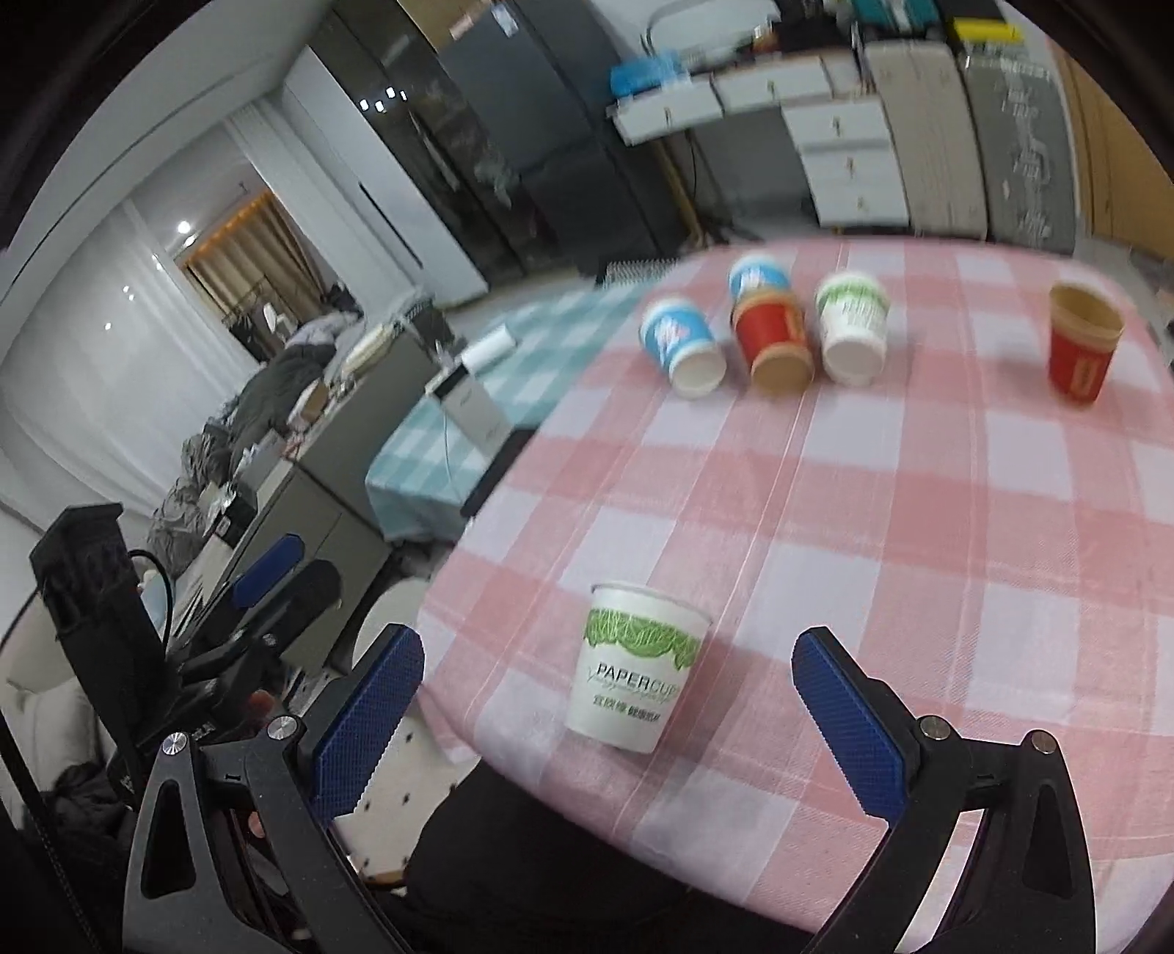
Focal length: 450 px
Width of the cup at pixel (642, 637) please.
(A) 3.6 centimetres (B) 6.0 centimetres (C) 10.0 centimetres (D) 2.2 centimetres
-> (B) 6.0 centimetres
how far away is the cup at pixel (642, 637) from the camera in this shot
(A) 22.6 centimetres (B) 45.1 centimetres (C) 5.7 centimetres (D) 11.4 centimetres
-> (A) 22.6 centimetres
